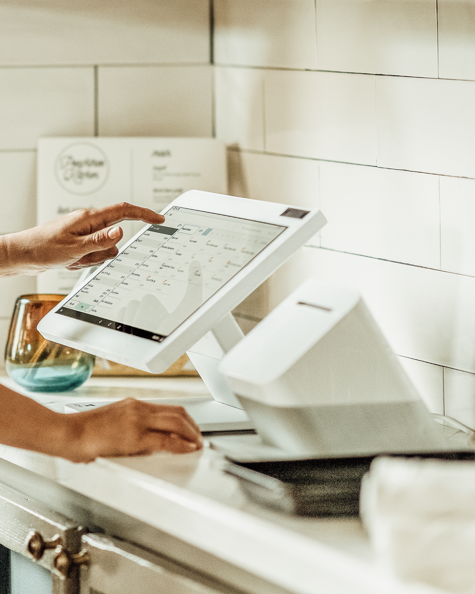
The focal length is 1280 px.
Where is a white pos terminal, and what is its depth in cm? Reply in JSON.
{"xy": [185, 290], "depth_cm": 128.2}
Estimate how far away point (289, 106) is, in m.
1.641
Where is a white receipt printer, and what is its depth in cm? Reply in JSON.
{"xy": [326, 379], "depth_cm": 112.5}
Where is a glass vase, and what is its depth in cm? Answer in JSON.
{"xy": [40, 351], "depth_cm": 152.2}
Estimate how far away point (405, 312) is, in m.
1.429
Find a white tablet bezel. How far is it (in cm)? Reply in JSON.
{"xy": [211, 309], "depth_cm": 124.9}
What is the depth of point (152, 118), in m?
1.809
